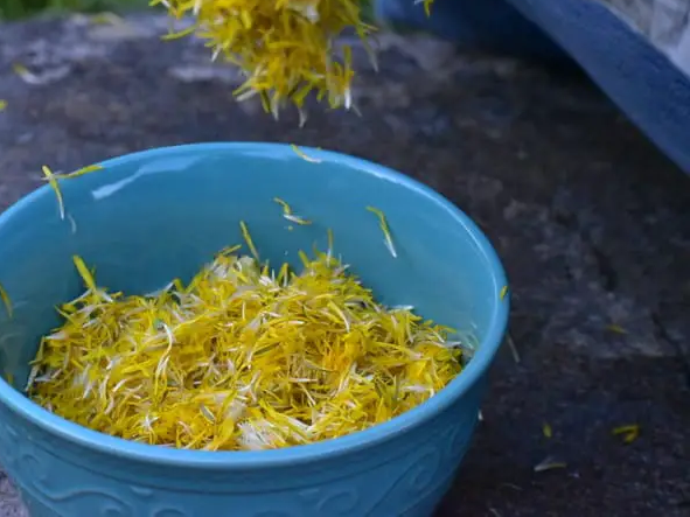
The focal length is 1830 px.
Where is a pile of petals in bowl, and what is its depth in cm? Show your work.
Position in the image: (238, 360)
Opposite edges: (35, 363), (459, 349)
Size in pixels = √((459 − 35)² + (363 − 349)²) = 424 px
Real size ≈ 12.8 cm
Distance from the camera = focal length × real size ÷ size in pixels = 1830 × 12.8 ÷ 424 = 55.2 cm
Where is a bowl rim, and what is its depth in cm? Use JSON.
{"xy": [231, 459], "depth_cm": 46.9}
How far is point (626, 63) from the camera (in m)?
0.647
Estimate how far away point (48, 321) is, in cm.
58.6
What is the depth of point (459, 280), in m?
0.561
